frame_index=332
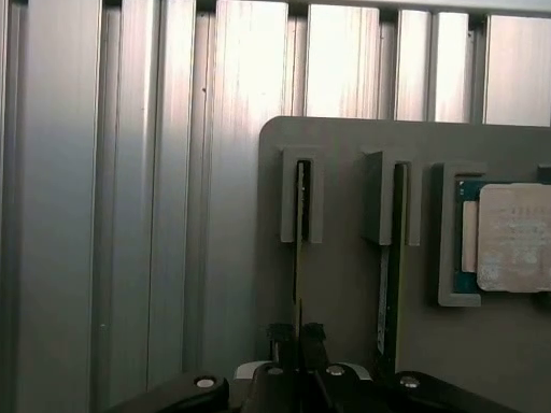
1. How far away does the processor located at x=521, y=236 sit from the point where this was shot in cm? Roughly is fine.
The processor located at x=521, y=236 is at a depth of 17 cm.
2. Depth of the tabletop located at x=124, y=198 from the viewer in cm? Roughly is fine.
Seen from the camera, the tabletop located at x=124, y=198 lies at a depth of 18 cm.
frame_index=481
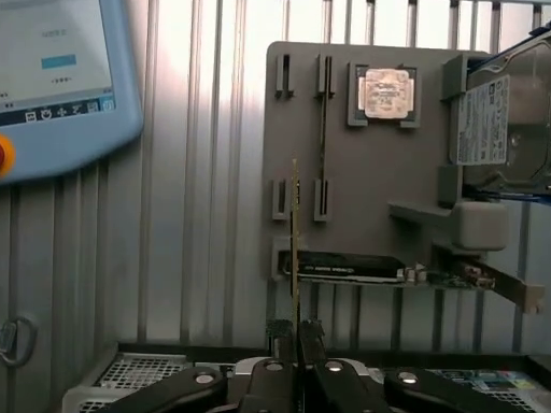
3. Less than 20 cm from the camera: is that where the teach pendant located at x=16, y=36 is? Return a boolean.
False
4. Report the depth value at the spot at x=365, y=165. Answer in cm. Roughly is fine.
The spot at x=365, y=165 appears at a camera distance of 38 cm.
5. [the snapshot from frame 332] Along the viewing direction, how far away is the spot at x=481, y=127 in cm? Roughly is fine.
The scene depth at the spot at x=481, y=127 is 18 cm.
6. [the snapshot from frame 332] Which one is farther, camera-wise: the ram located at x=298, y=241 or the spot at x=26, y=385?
Of the pair the ram located at x=298, y=241 and the spot at x=26, y=385, the one farther out is the spot at x=26, y=385.
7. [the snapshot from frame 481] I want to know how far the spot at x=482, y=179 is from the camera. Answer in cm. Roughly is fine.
The spot at x=482, y=179 appears at a camera distance of 32 cm.
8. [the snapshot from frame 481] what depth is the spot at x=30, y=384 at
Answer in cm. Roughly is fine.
The range from the camera to the spot at x=30, y=384 is 39 cm.
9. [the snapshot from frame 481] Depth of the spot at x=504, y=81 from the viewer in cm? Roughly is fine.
From where the picture was taken, the spot at x=504, y=81 is about 30 cm away.
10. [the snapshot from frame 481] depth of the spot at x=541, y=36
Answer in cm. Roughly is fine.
The picture puts the spot at x=541, y=36 at a depth of 26 cm.
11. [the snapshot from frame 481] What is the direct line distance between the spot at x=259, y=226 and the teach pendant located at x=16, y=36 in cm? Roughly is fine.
The distance separating the spot at x=259, y=226 and the teach pendant located at x=16, y=36 is roughly 26 cm.
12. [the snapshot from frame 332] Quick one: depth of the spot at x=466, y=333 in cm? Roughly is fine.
Relative to the camera, the spot at x=466, y=333 sits at a depth of 18 cm.
